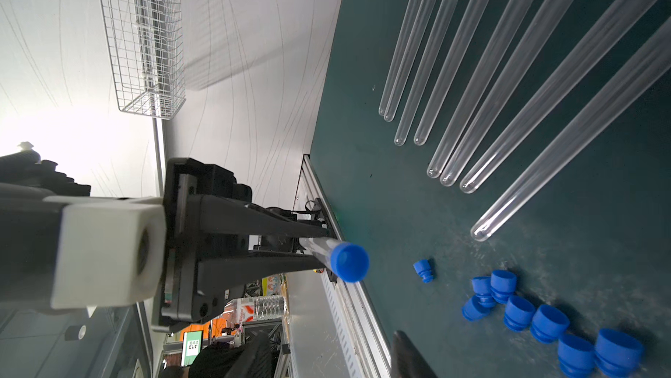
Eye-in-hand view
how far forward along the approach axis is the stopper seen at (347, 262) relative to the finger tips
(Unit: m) 0.021 m
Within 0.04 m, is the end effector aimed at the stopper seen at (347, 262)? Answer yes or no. yes
